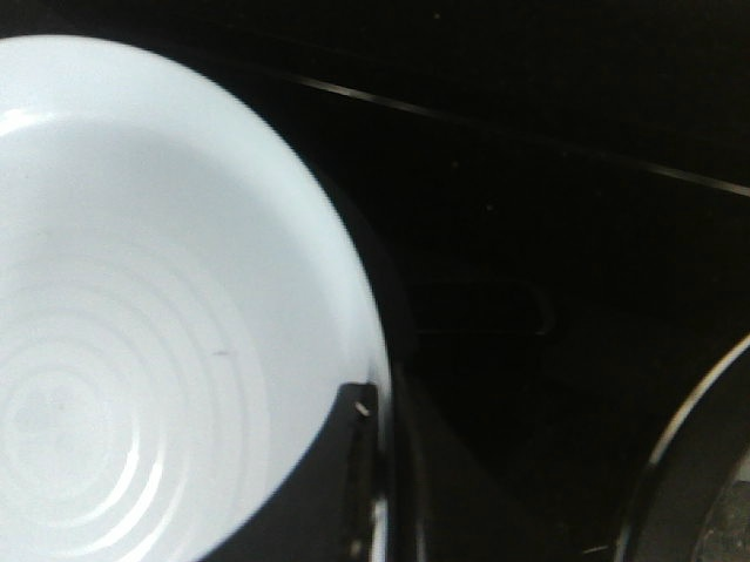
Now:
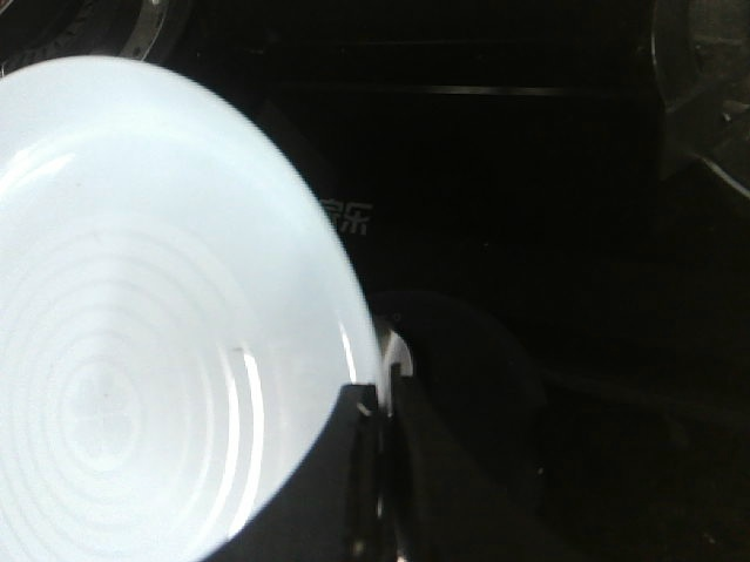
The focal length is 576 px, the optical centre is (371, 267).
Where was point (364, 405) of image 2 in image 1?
on the gripper
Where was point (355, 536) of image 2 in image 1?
on the gripper
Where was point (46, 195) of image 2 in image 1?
out of view
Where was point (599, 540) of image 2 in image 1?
out of view
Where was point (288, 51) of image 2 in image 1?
out of view
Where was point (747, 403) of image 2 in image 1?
out of view
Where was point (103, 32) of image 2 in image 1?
out of view
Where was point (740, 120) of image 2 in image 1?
out of view
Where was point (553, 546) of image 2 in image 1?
on the gripper
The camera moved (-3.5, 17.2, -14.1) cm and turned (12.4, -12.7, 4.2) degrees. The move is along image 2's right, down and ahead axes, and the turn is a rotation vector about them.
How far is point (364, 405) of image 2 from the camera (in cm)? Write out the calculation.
Same point in image 1: it moves with the camera, so can't triangulate
Depth ≈ 10.1 cm
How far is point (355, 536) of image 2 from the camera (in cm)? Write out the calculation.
Same point in image 1: it moves with the camera, so can't triangulate
Depth ≈ 6.6 cm
